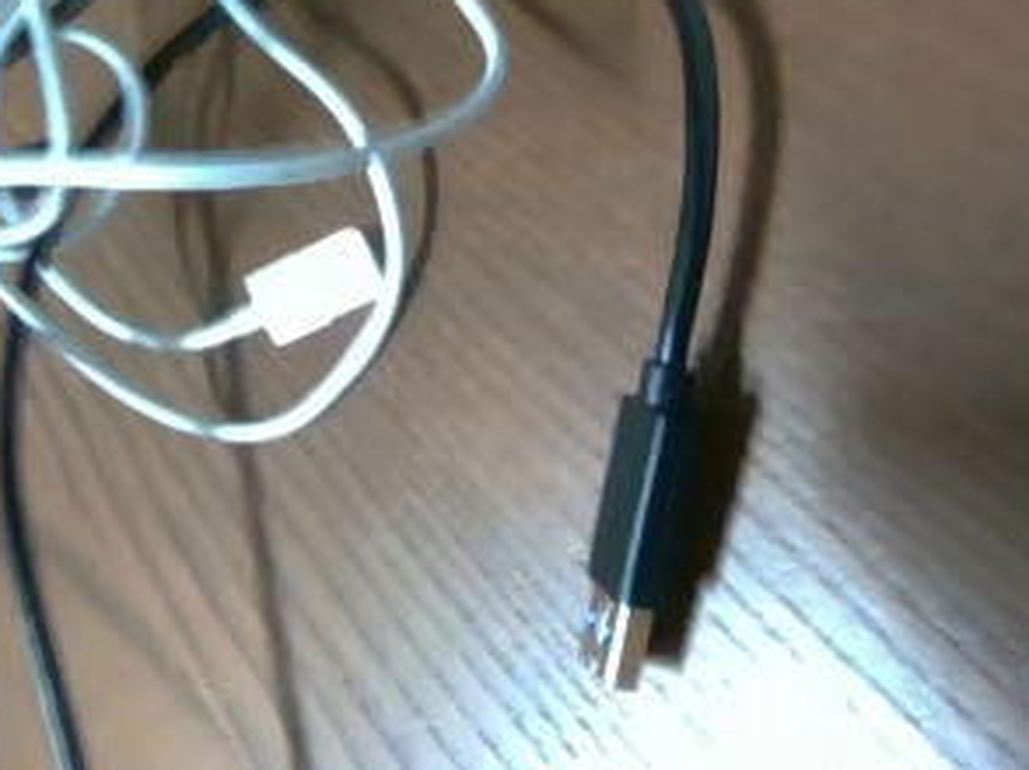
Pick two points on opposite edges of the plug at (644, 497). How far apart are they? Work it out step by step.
Real size ≈ 4.6 cm
Endpoints: (610, 683), (668, 370)
Apparent size = sqrt((668 - 610)^2 + (683 - 370)^2) = 318 px
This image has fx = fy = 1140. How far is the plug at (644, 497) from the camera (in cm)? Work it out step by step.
Distance = focal length * real size / apparent size = 1140 * 4.6 / 318 = 16.5 cm
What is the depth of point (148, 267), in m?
0.245
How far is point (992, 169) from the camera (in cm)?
14.4
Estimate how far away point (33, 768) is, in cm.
24.4
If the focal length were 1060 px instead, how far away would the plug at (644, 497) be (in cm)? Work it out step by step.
Distance = focal length * real size / apparent size = 1060 * 4.6 / 318 = 15.3 cm
